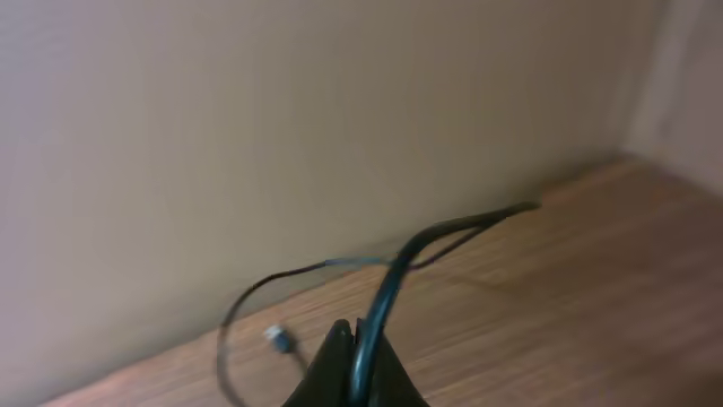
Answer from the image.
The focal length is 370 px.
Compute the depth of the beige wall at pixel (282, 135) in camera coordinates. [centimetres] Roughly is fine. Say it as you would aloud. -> Twenty-seven centimetres
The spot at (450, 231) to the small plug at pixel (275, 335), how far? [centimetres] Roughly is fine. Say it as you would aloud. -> Twenty centimetres
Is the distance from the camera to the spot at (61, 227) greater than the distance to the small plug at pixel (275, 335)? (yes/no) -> No
